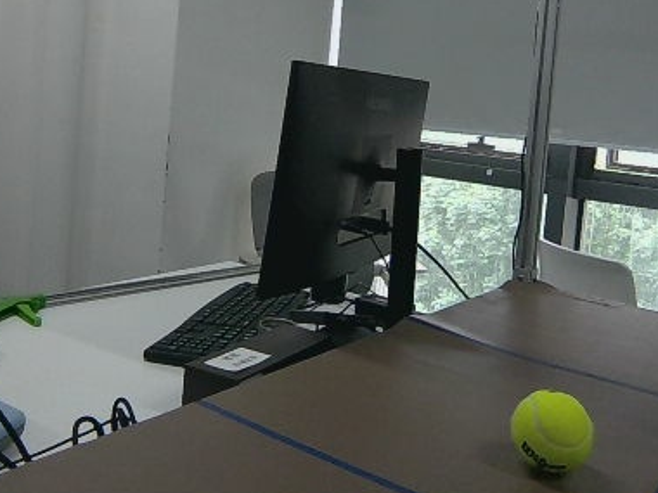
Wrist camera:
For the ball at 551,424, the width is 0.07 m.
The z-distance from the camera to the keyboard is 1.34 m.
